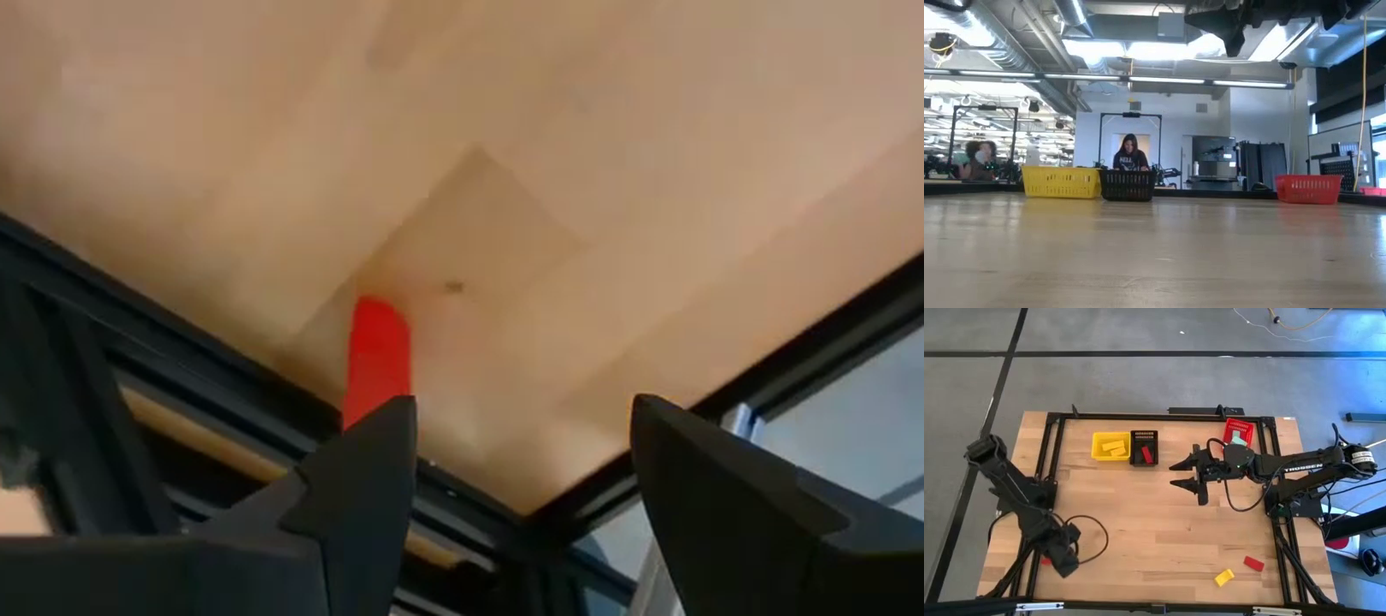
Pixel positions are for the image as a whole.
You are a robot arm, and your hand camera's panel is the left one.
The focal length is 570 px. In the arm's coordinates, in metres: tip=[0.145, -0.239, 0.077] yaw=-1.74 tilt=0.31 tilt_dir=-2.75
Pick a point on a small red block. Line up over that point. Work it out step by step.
Small red block: pixel (379, 358)
Going straight down, the gripper lands at: (447, 226)
Error right in the picture ≈ -0.026 m
Error up in the picture ≈ -0.038 m
Picture right, in the arm's axes = (cos(yaw), sin(yaw)) = (cos(-1.74), sin(-1.74)) = (-0.168, -0.986)
Picture up, in the arm's axes = (-sin(yaw), cos(yaw)) = (0.986, -0.168)
Move = error right * picture right + error up * picture up = -0.026 * (-0.168, -0.986) + (-0.038) * (0.986, -0.168) = (-0.033, 0.032) m
Goal = tip + move = (0.145, -0.239) + (-0.033, 0.032) = (0.112, -0.207) m
Length of the move = sqrt((-0.033)^2 + 0.032^2) = 0.046 m
Lined up already (within 0.02 m)? 0.046 >= 0.02, so no
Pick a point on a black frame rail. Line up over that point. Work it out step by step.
Black frame rail: pixel (105, 380)
Going straight down, the gripper lands at: (447, 226)
Error right in the picture ≈ -0.104 m
Error up in the picture ≈ -0.027 m
Picture right, in the arm's axes = (cos(yaw), sin(yaw)) = (cos(-1.74), sin(-1.74)) = (-0.168, -0.986)
Picture up, in the arm's axes = (-sin(yaw), cos(yaw)) = (0.986, -0.168)
Move = error right * picture right + error up * picture up = -0.104 * (-0.168, -0.986) + (-0.027) * (0.986, -0.168) = (-0.009, 0.107) m
Goal = tip + move = (0.145, -0.239) + (-0.009, 0.107) = (0.136, -0.132) m
Length of the move = sqrt((-0.009)^2 + 0.107^2) = 0.107 m
Lined up already (within 0.02 m)? 0.107 >= 0.02, so no
